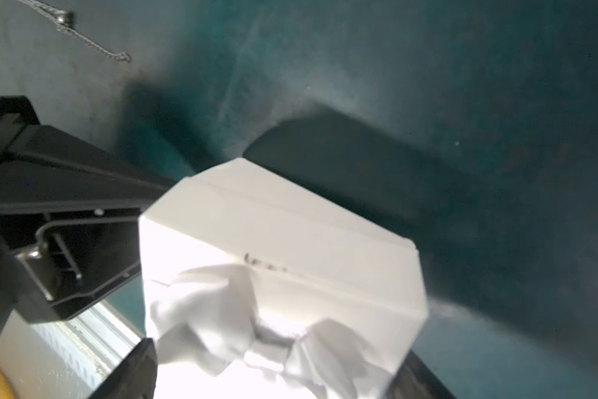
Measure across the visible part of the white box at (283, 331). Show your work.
Physical size ≈ 7.3 cm
Edge pixels: (142, 262), (388, 383)
Apparent size = sqrt((388 - 142)^2 + (383 - 262)^2) = 274 px
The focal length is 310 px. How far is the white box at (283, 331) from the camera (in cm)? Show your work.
Distance from the camera = focal length * physical size / apparent size = 310 * 7.3 / 274 = 8.3 cm
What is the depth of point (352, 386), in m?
0.081
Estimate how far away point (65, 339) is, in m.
0.305
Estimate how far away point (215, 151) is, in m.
0.137
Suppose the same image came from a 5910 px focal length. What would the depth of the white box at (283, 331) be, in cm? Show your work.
Distance from the camera = focal length * physical size / apparent size = 5910 * 7.3 / 274 = 157.5 cm
